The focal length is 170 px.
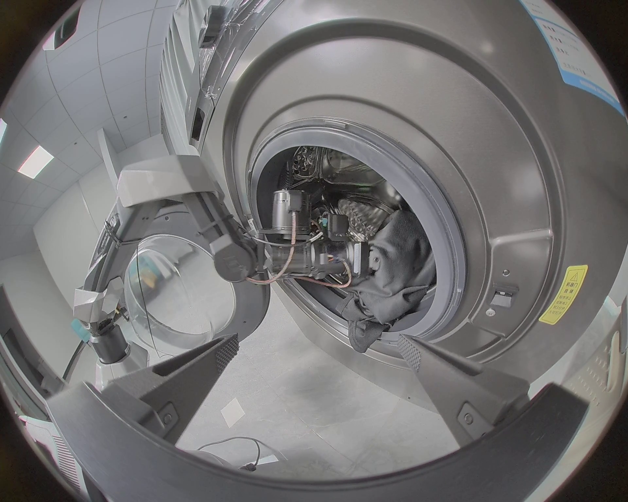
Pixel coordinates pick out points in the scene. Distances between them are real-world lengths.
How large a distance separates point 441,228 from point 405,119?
7.4 centimetres

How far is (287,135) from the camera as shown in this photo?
0.463 ft

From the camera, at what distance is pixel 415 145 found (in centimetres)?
8.4

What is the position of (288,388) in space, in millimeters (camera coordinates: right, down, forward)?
(-90, 491, 499)

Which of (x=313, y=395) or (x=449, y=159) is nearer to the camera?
(x=449, y=159)

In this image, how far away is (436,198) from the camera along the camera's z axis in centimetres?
9.2

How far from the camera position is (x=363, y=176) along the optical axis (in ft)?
1.355

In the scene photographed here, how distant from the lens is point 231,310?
398mm

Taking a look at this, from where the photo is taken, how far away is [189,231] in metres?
0.305

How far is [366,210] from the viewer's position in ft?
1.508

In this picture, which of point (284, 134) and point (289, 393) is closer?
point (284, 134)

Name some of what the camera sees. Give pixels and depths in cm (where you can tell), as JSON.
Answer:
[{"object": "small white scrap", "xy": [233, 411]}, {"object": "grey floor", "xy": [314, 405], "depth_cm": 42.5}]

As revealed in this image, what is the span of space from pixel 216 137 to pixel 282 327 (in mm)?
789

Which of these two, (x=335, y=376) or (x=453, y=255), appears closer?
(x=453, y=255)

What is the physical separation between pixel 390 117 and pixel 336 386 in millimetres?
647

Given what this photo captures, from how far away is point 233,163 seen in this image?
0.251 m

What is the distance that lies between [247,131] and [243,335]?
1.578ft

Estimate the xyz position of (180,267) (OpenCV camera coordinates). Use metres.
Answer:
(-0.307, 0.039, 0.328)
